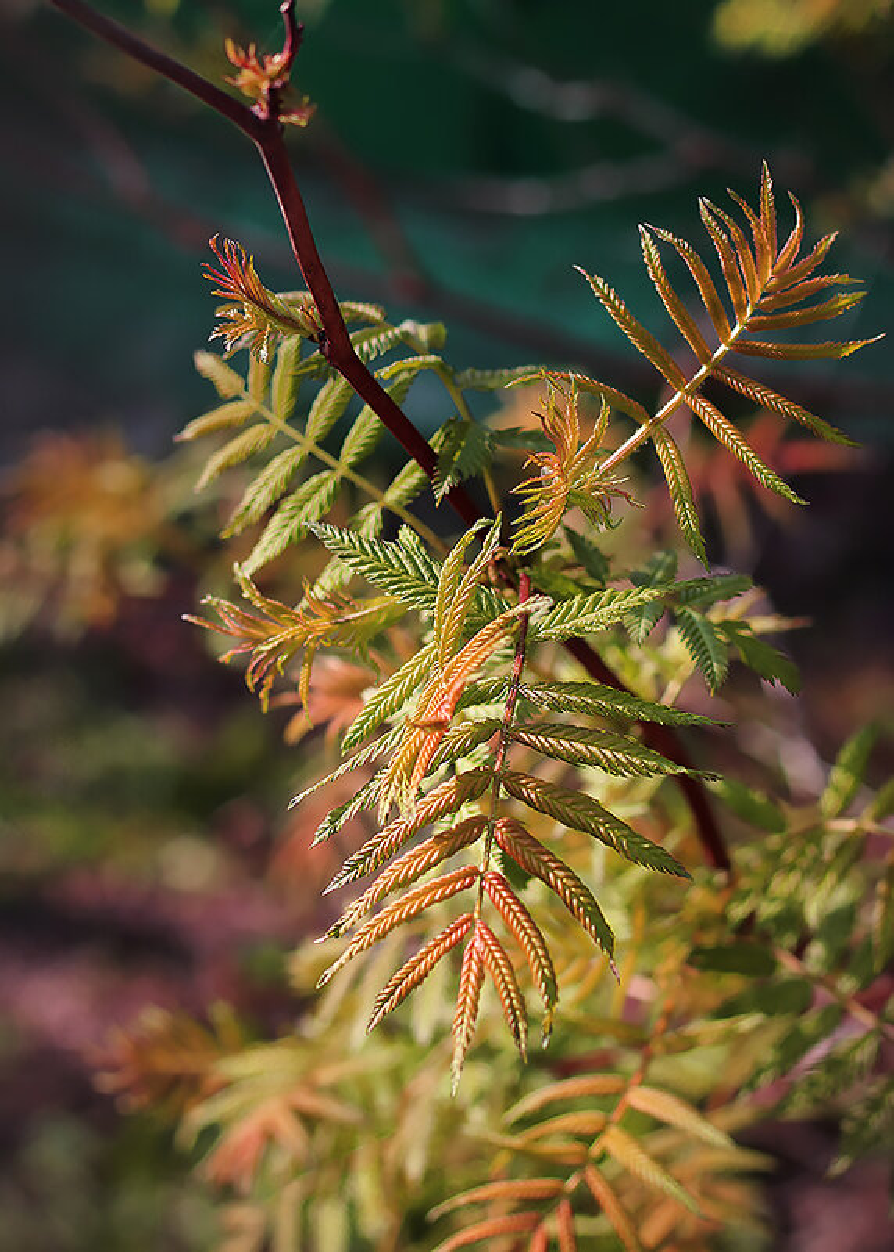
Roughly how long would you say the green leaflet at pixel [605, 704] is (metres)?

0.050 m

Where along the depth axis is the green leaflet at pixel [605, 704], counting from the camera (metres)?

0.263 m

